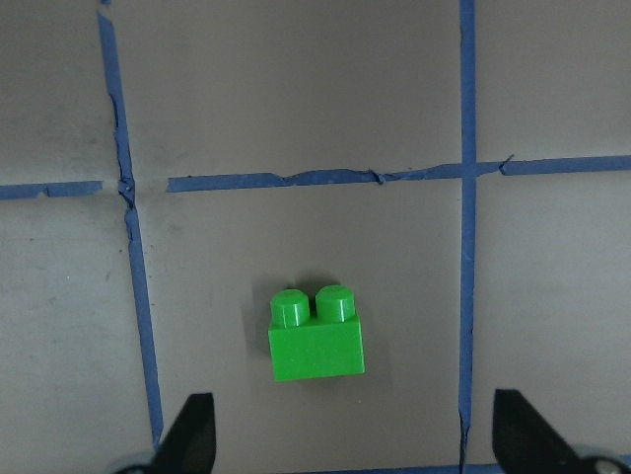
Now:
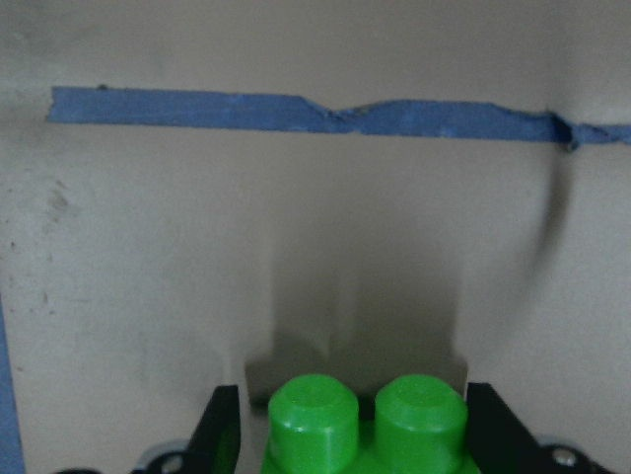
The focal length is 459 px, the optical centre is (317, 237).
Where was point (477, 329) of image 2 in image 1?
[356, 263]
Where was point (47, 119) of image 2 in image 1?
[166, 191]
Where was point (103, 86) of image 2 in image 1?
[189, 176]
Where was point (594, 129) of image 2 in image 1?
[389, 175]
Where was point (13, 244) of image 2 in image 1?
[151, 245]
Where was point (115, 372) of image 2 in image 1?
[198, 301]
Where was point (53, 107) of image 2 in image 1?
[169, 186]
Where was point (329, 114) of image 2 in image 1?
[283, 178]
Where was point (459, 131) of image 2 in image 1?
[336, 181]
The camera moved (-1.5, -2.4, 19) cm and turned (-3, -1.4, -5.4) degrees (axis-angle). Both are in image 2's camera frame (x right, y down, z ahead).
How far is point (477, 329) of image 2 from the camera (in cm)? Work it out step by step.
Same point in image 1: (356, 263)
Lens distortion: small
Corrected for the turn = (356, 263) rotated by (3, 1.4, 5.4) degrees = (366, 243)
Shift in x = 366 - 477 = -111 px
Pixels from centre = 366 - 317 = 49 px
Depth = (focal length · move right - pixels from centre · move ahead) / shift = (459 · (-1.5) - 49 · 19) / (-111) = (-688.5 - 931) / (-111) = -1619.5 / (-111) = 14.6 cm
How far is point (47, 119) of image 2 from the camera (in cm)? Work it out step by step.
Same point in image 1: (166, 191)
Lens distortion: small
Corrected for the turn = (166, 191) rotated by (3, 1.4, 5.4) degrees = (183, 154)
Shift in x = 183 - 47 = 136 px
Pixels from centre = 183 - 317 = -134 px
Depth = (focal length · move right - pixels from centre · move ahead) / shift = (459 · (-1.5) - (-134) · 19) / 136 = (-688.5 - (-2546)) / 136 = 1857.5 / 136 = 13.7 cm
